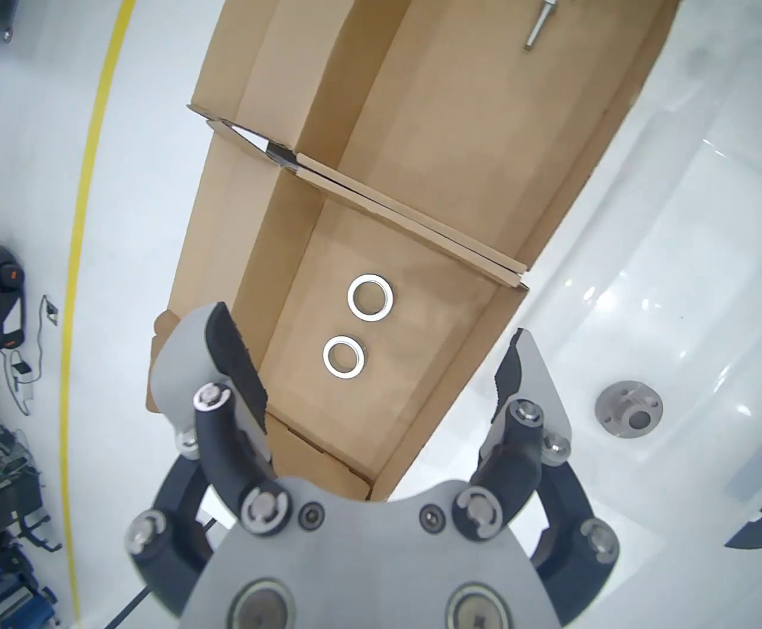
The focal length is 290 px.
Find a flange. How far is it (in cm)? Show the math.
Position in the image: (628, 410)
Endpoints: (607, 388), (651, 431)
Apparent span = √((651 - 607)² + (431 - 388)²) = 62 px
Physical span ≈ 5.1 cm
Depth = focal length · physical span / apparent span = 290 · 5.1 / 62 = 23.9 cm
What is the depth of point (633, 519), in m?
0.275
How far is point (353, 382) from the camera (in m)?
0.333
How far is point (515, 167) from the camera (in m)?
0.249
